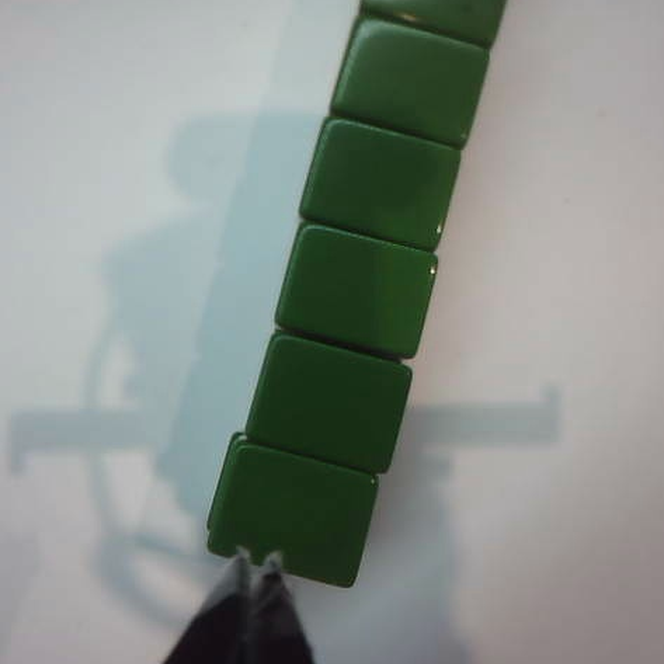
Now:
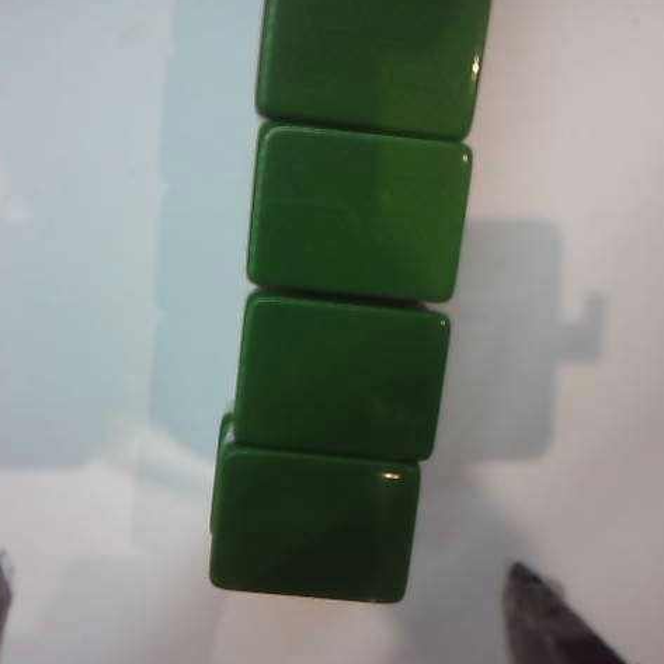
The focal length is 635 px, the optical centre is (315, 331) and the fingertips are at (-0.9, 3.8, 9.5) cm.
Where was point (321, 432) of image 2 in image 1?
[309, 439]
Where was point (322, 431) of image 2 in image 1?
[310, 439]
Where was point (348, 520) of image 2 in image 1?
[320, 511]
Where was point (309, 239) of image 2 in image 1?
[322, 300]
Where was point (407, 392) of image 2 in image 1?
[375, 419]
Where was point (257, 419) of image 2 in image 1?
[264, 423]
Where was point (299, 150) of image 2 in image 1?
[324, 241]
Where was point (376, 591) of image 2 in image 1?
[336, 573]
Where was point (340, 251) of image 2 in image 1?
[342, 311]
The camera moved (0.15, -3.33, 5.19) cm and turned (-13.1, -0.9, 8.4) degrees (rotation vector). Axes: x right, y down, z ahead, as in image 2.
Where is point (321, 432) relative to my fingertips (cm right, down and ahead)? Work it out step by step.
Same point in image 1: (309, 439)
Lens distortion: small
Corrected for the turn = (309, 439) rotated by (13.1, 0.9, -8.4) degrees = (324, 292)
Disparity in y = 292 - 432 = -140 px
Pixels from centre = 292 - 331 = -39 px
Depth = (focal length * move down - pixels from centre * move ahead) / disparity = (635 * (-3.33) - (-39) * 5.19) / (-140) = (-2114.55 - (-202.41)) / (-140) = -1912.14 / (-140) = 13.7 cm
Right of the camera = (x - centre x) * depth / focal length = (321 - 315) * 13.7 / 635 = 0.1 cm
Down from the camera = (y - centre y) * depth / focal length = (432 - 331) * 13.7 / 635 = 2.2 cm
Offset = (right, down, depth) - fingertips = (0.1, 2.2, 13.7) - (-0.9, 3.8, 9.5) = (1.0, -1.6, 4.2) cm
Would the fingertips close on that exact spot? no
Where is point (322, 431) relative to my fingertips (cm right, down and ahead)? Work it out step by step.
Same point in image 1: (310, 439)
Lens distortion: small
Corrected for the turn = (310, 439) rotated by (13.1, 0.9, -8.4) degrees = (325, 292)
Disparity in y = 292 - 431 = -139 px
Pixels from centre = 292 - 331 = -39 px
Depth = (focal length * move down - pixels from centre * move ahead) / disparity = (635 * (-3.33) - (-39) * 5.19) / (-139) = (-2114.55 - (-202.41)) / (-139) = -1912.14 / (-139) = 13.8 cm
Right of the camera = (x - centre x) * depth / focal length = (322 - 315) * 13.8 / 635 = 0.2 cm
Down from the camera = (y - centre y) * depth / focal length = (431 - 331) * 13.8 / 635 = 2.2 cm
Offset = (right, down, depth) - fingertips = (0.2, 2.2, 13.8) - (-0.9, 3.8, 9.5) = (1.1, -1.6, 4.3) cm
Would the fingertips close on that exact spot? no
